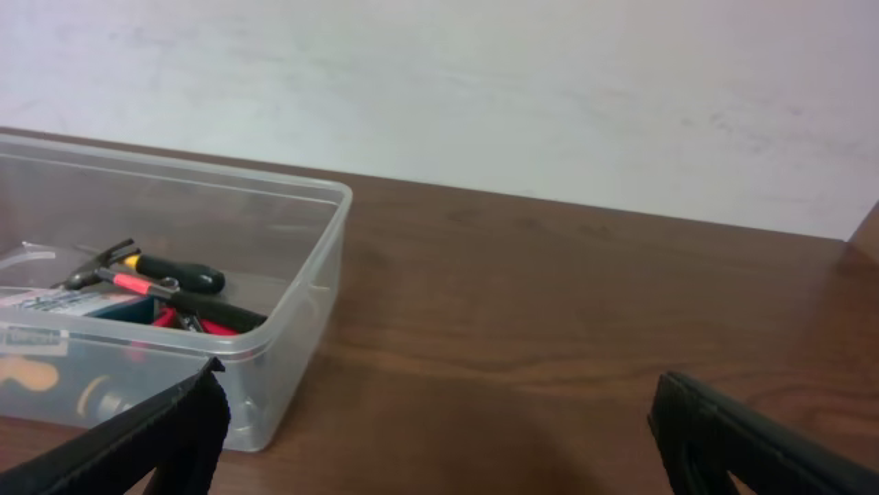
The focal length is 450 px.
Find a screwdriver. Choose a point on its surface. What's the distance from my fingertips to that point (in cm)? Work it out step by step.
Where the fingertips would meet: at (434, 409), depth ~ 9.5 cm
Screwdriver: at (199, 279), depth ~ 37.3 cm
Forward = object depth - fingertip depth = 37.3 - 9.5 = 27.8 cm
Right of the fingertips ~ -19.8 cm
Down from the fingertips ~ -0.6 cm
Total distance = sqrt(forward**2 + right**2 + down**2) = sqrt(27.8**2 + (-19.8)**2 + (-0.6)**2) = 34.1 cm
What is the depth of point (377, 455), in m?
0.267
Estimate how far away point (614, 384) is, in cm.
33.7
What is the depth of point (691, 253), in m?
0.533
